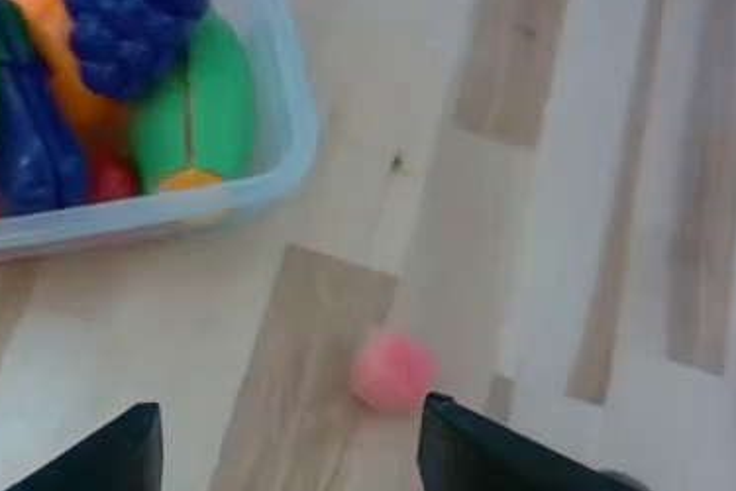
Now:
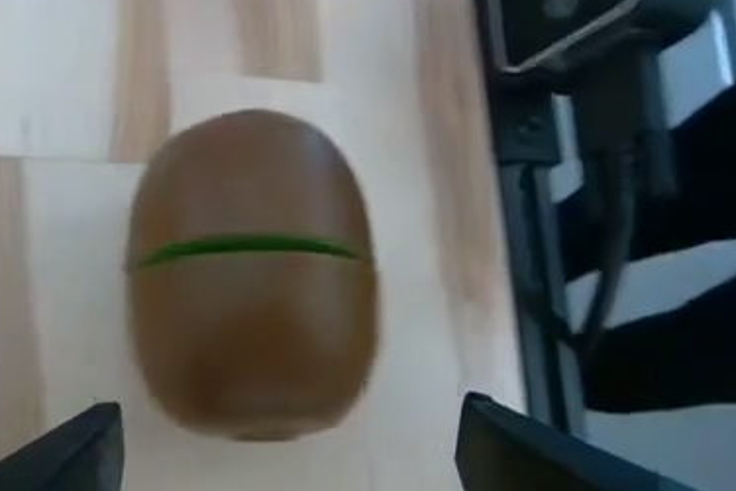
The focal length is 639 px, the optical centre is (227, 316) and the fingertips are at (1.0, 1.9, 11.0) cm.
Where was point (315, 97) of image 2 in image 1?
[715, 384]
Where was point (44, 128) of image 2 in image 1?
[530, 366]
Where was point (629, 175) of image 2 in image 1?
out of view
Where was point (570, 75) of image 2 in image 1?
out of view
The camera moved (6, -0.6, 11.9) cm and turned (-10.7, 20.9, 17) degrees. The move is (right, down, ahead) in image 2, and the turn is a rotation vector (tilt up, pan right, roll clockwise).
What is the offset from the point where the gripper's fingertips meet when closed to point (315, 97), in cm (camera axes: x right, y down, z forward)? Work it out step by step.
Same point in image 1: (715, 384)
Lens distortion: too large to triangulate
Depth ≈ 17.3 cm
Right of the camera = (x - centre x) * depth / focal length = (315 - 227) * 17.3 / 639 = 2.4 cm
Down from the camera = (y - centre y) * depth / focal length = (97 - 316) * 17.3 / 639 = -5.9 cm
Offset = (right, down, depth) - fingertips = (2.4, -5.9, 17.3) - (1.0, 1.9, 11.0) = (1.4, -7.8, 6.3) cm
Between the fingers? no
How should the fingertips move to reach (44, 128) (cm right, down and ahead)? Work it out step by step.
Same point in image 1: (530, 366)
Lens distortion: small
Corrected for the turn = (530, 366) rotated by (10.7, -20.9, -17) degrees = (266, 197)
Shift in x = 266 - 44 = 222 px
Pixels from centre = 266 - 227 = 39 px
Depth = (focal length * move right - pixels from centre * move ahead) / shift = (639 * 6 - 39 * 11.9) / 222 = (3834 - 464.1) / 222 = 3369.9 / 222 = 15.2 cm
Right of the camera = (x - centre x) * depth / focal length = (44 - 227) * 15.2 / 639 = -4.4 cm
Down from the camera = (y - centre y) * depth / focal length = (128 - 316) * 15.2 / 639 = -4.5 cm
Offset = (right, down, depth) - fingertips = (-4.4, -4.5, 15.2) - (1.0, 1.9, 11.0) = (-5.4, -6.4, 4.2) cm
Between the fingers? no
